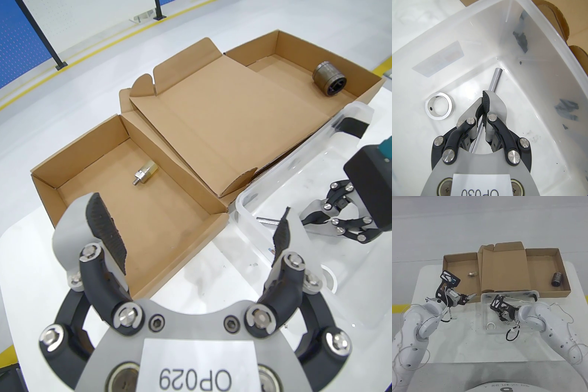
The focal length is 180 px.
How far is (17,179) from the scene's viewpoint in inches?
51.83

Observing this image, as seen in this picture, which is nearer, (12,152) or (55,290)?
(55,290)

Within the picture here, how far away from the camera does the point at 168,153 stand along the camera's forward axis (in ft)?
1.030

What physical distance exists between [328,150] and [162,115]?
0.353 m

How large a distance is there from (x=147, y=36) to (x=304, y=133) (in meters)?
2.692

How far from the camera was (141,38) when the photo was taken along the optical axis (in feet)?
6.899

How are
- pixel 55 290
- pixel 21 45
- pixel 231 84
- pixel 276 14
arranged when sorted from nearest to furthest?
pixel 55 290 < pixel 231 84 < pixel 21 45 < pixel 276 14

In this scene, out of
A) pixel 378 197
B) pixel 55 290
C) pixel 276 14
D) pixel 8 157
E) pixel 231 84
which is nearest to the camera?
pixel 378 197

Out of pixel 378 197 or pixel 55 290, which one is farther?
pixel 55 290

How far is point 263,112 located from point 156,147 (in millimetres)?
221

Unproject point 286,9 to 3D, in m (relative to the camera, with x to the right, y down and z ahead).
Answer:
(1.146, -2.368, 2.108)

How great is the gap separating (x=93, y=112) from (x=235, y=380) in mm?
1955

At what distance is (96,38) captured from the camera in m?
2.103

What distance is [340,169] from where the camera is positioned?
0.345 m

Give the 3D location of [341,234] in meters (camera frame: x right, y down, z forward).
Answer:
(0.185, 0.049, 0.222)

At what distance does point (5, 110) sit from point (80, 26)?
1293mm

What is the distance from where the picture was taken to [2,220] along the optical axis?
3.842 ft

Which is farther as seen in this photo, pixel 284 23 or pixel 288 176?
pixel 284 23

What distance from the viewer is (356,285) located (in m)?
0.257

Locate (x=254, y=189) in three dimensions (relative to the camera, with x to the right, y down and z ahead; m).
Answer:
(0.079, -0.009, 0.243)

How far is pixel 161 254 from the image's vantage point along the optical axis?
30.0 centimetres

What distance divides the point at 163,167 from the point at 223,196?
0.162 metres

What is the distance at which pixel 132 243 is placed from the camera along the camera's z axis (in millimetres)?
312
